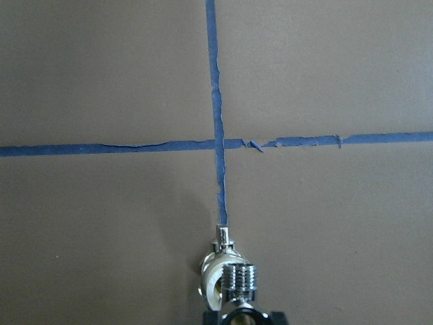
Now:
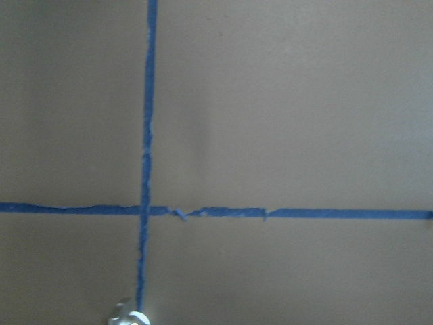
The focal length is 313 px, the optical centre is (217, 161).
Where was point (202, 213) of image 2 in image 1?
[278, 143]
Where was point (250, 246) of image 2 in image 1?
[329, 173]
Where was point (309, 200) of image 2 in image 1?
[380, 125]
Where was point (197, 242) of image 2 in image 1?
[275, 172]
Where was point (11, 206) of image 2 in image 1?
[83, 147]
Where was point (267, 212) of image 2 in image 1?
[341, 139]
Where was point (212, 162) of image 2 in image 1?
[282, 94]
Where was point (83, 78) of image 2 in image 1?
[149, 21]
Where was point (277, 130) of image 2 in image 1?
[341, 61]
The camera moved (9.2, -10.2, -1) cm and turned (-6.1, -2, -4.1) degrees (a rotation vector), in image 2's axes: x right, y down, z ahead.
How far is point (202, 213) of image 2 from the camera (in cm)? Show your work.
Same point in image 1: (278, 143)
Lens distortion: small
With the camera's turn undone = (278, 143) rotated by (6.1, 2, 4.1) degrees = (293, 114)
Disparity in y = 114 - 213 = -99 px
Pixels from centre = 114 - 161 = -47 px
Depth = (focal length * move down - pixels from centre * move ahead) / disparity = (313 * (-10.2) - (-47) * (-1)) / (-99) = (-3192.6 - 47) / (-99) = -3239.6 / (-99) = 32.7 cm
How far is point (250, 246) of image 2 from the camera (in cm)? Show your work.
Same point in image 1: (329, 173)
Lens distortion: small
With the camera's turn undone = (329, 173) rotated by (6.1, 2, 4.1) degrees = (342, 148)
Disparity in y = 148 - 246 = -98 px
Pixels from centre = 148 - 161 = -13 px
Depth = (focal length * move down - pixels from centre * move ahead) / disparity = (313 * (-10.2) - (-13) * (-1)) / (-98) = (-3192.6 - 13) / (-98) = -3205.6 / (-98) = 32.7 cm
